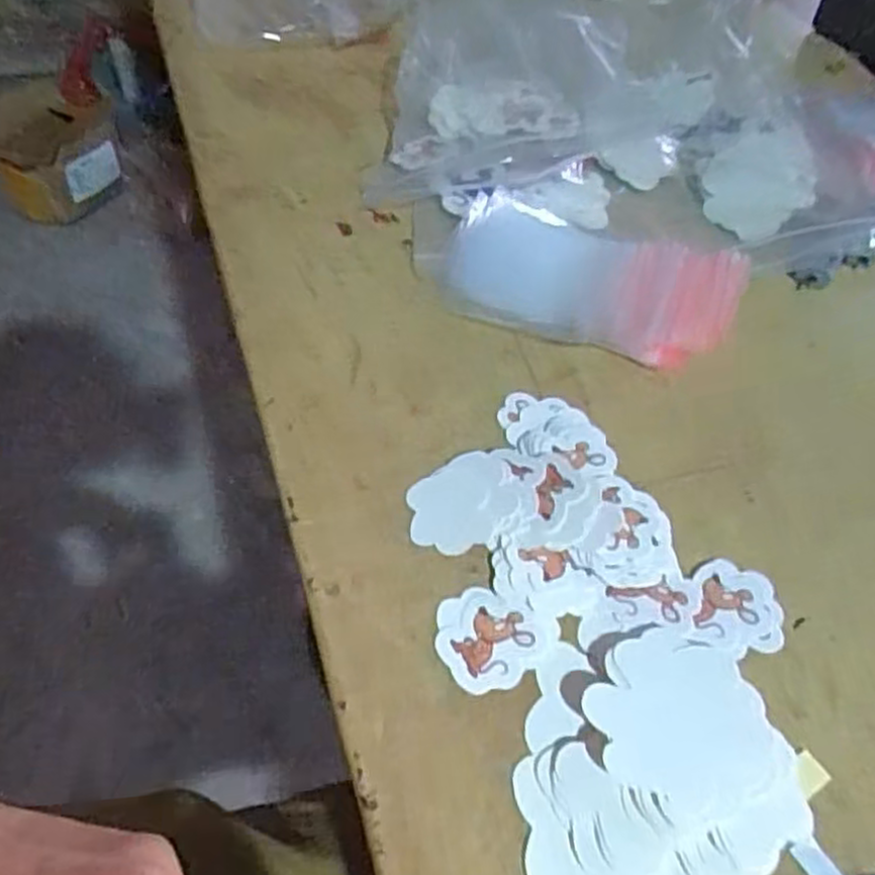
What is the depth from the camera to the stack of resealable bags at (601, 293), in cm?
41.1
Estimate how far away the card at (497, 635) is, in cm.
28.5
